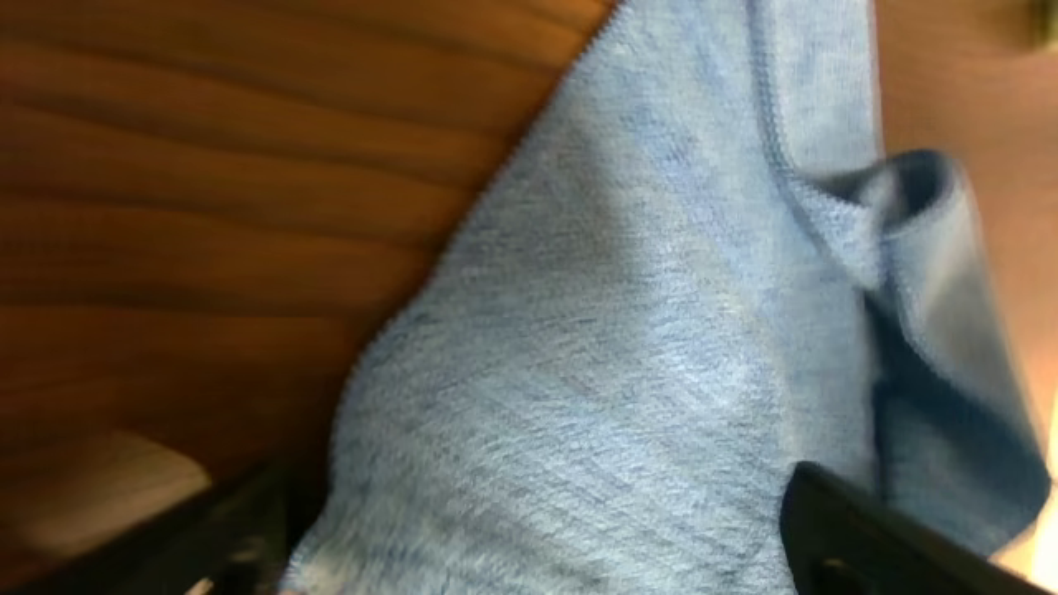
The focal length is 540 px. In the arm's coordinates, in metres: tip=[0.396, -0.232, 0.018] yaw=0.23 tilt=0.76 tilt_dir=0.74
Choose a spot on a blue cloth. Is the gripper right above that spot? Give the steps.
Blue cloth: at (700, 316)
Going straight down, the gripper lands at: (456, 446)
Error right in the image ~ 0.076 m
Error up in the image ~ 0.022 m
Image right, in the arm's axes = (cos(yaw), sin(yaw)) = (cos(0.23), sin(0.23)) = (0.974, 0.228)
Image up, in the arm's axes = (-sin(yaw), cos(yaw)) = (-0.228, 0.974)
Move = error right * image right + error up * image up = 0.076 * (0.974, 0.228) + 0.022 * (-0.228, 0.974) = (0.069, 0.039) m
New position = tip + move = (0.396, -0.232) + (0.069, 0.039) = (0.465, -0.193) m
Distance to move = sqrt(0.069**2 + 0.039**2) = 0.079 m
Lined up (within 0.02 m)? 0.079 >= 0.02, so no
